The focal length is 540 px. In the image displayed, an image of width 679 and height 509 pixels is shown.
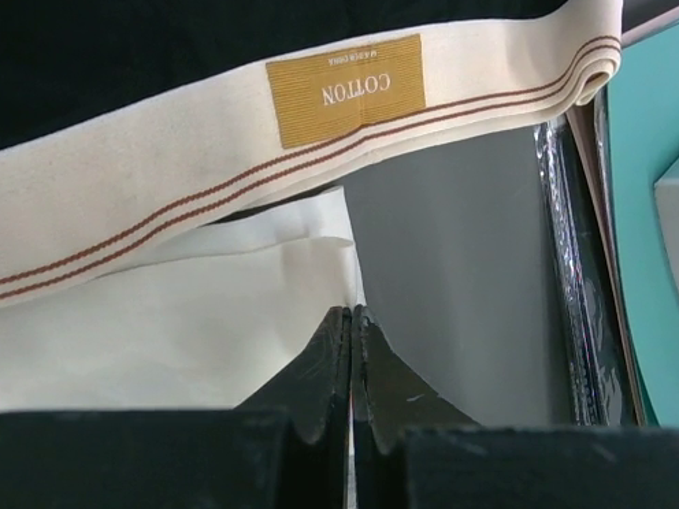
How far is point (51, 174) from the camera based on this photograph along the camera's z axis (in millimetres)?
110

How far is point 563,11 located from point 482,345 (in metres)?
0.133

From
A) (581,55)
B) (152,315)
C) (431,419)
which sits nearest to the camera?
(431,419)

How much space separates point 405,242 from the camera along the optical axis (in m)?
0.189

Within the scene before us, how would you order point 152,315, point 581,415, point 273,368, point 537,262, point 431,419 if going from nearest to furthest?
point 431,419
point 152,315
point 273,368
point 537,262
point 581,415

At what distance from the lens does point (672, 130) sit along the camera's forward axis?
0.235 metres

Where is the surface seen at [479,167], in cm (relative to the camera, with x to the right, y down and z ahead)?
(5.4, -3.3, 20.4)

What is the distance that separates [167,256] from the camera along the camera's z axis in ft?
0.466

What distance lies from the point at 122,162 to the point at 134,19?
0.033 metres

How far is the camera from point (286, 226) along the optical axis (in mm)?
159

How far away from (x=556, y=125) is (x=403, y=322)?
10.5 centimetres

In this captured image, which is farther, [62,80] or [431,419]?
[62,80]

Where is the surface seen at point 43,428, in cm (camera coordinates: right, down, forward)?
(-1.9, 1.1, 3.4)

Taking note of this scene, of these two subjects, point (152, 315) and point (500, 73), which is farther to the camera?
point (500, 73)

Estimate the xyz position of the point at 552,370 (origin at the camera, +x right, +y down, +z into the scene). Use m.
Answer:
(0.103, 0.056, 0.255)

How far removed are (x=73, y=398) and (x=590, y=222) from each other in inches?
8.17

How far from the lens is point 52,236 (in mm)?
114

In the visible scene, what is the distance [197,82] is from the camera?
0.129 metres

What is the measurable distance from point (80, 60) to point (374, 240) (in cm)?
10.2

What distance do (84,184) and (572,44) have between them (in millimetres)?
167

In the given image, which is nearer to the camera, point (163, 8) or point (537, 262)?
point (163, 8)

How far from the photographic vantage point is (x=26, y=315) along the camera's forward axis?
123 mm

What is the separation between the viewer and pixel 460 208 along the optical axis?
202 millimetres
